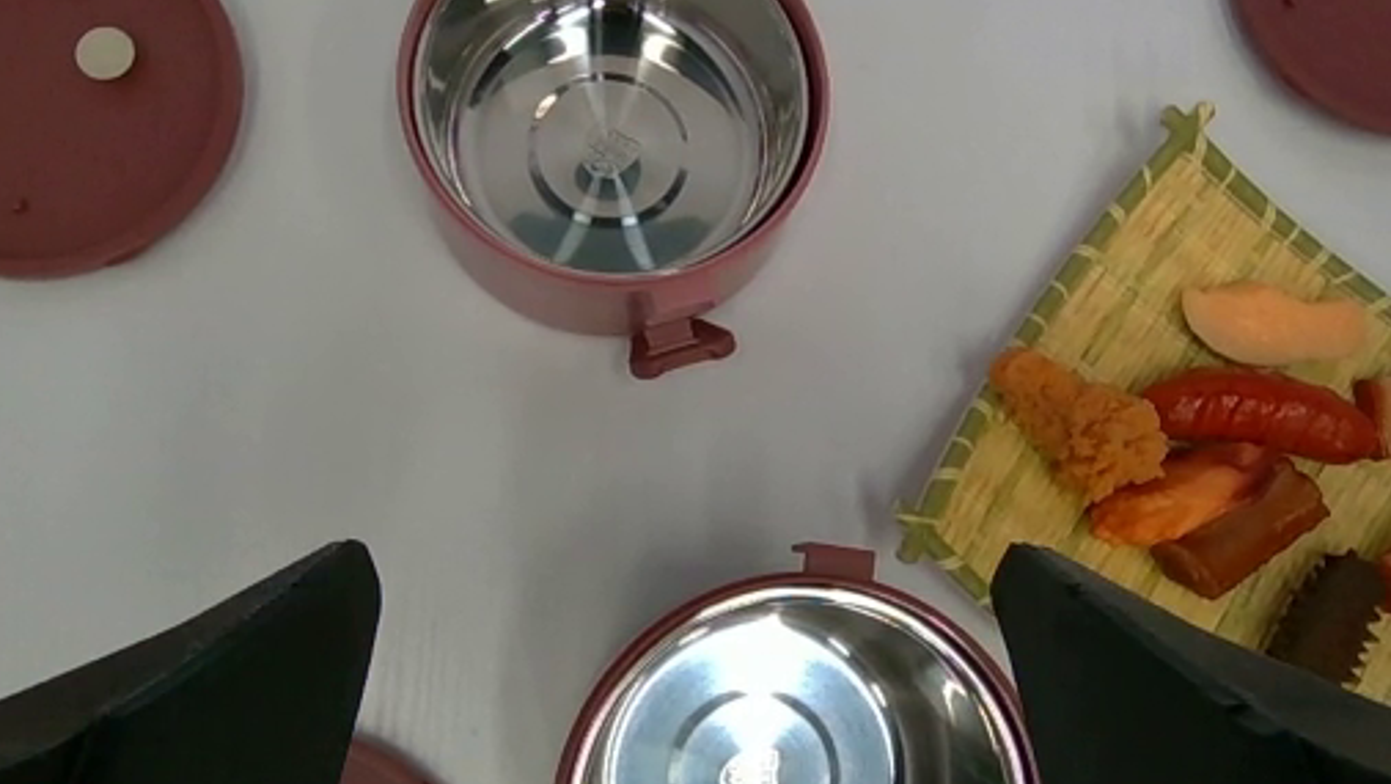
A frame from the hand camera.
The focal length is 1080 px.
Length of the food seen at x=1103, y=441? 6.4 cm
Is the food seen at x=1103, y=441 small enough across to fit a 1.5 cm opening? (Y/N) N
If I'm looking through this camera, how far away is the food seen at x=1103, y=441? 38.3 cm
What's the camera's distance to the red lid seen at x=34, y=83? 39.4 cm
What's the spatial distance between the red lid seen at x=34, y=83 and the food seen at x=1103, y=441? 41.4 cm
